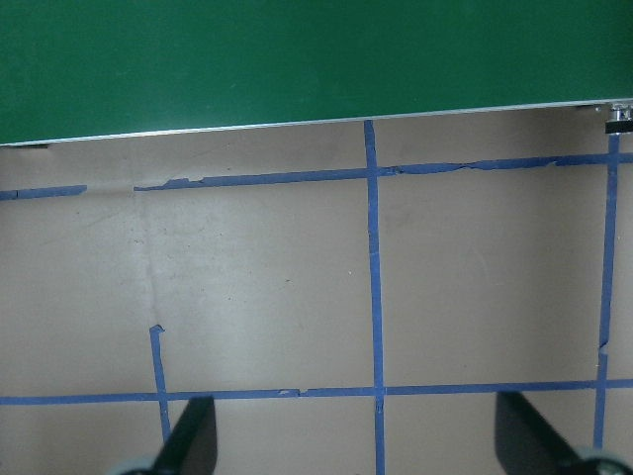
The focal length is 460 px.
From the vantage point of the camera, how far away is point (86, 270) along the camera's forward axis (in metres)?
0.503

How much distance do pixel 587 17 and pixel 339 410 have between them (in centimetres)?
44.5

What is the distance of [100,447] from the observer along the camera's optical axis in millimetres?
540

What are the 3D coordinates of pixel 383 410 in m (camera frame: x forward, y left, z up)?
(0.513, -0.070, -0.194)

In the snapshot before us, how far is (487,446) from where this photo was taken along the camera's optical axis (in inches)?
20.24

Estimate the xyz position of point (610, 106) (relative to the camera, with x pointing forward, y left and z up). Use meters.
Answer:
(0.423, -0.269, 0.121)

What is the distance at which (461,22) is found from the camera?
37.2 cm

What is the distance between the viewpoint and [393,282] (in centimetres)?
48.7

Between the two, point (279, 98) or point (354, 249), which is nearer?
point (279, 98)

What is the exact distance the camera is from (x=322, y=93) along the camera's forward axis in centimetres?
38.5

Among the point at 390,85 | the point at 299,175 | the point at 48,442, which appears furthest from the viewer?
the point at 48,442

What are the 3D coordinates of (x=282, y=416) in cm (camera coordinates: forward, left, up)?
(52.1, 4.4, -20.4)

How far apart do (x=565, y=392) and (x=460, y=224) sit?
0.727 feet

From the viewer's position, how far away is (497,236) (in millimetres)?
473

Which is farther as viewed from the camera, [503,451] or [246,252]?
[246,252]

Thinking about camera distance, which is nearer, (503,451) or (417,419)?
(503,451)

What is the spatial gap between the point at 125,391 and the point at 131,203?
218 mm

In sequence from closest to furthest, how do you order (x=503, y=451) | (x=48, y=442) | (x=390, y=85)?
(x=503, y=451), (x=390, y=85), (x=48, y=442)

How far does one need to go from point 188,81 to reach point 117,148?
14.0 cm

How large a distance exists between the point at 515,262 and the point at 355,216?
17.4 cm

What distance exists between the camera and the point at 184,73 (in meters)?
0.389

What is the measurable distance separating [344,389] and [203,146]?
0.305 m

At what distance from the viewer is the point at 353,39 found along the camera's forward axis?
378mm
